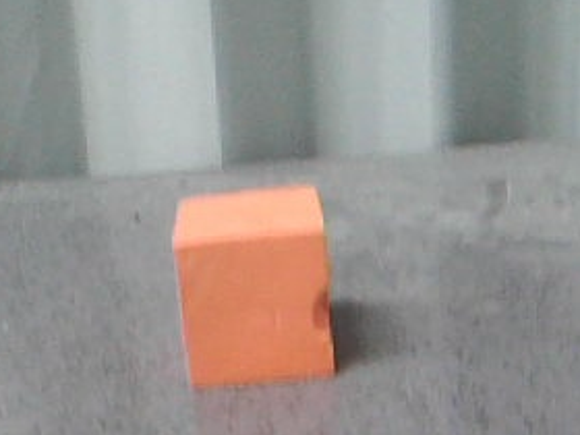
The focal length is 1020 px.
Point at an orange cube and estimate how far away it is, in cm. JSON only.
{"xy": [253, 284], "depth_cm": 39.8}
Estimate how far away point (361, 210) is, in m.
0.618
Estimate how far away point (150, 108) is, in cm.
72.4
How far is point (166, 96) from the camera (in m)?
0.720
